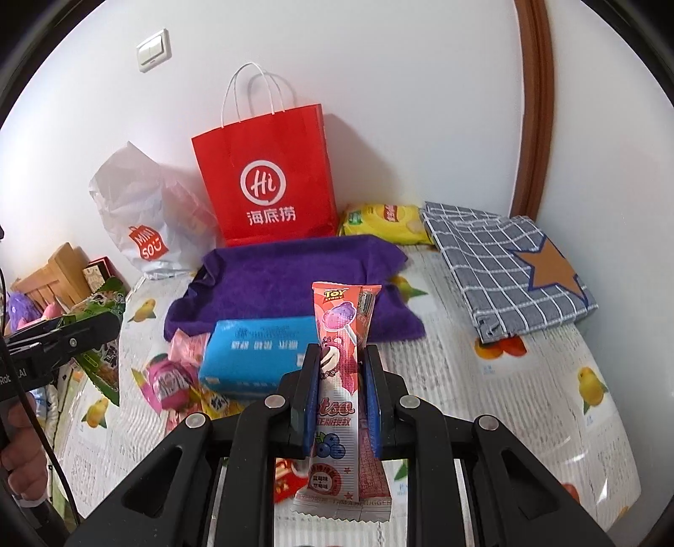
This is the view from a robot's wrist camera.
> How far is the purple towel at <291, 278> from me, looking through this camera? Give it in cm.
Its depth is about 44.4 centimeters.
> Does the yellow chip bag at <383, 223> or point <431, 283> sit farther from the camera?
The yellow chip bag at <383, 223> is farther.
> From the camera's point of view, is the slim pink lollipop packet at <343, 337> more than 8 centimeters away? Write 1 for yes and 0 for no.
1
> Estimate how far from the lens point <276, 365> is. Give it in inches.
9.8 inches.
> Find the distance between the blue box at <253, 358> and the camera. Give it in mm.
I'd estimate 257 millimeters.
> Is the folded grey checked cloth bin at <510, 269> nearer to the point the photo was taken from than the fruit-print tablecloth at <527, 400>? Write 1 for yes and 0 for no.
0
